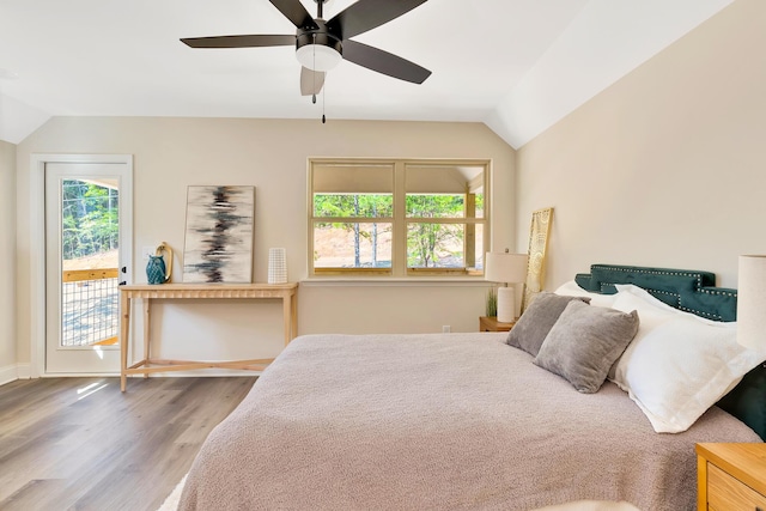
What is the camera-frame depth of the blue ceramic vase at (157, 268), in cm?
331.6
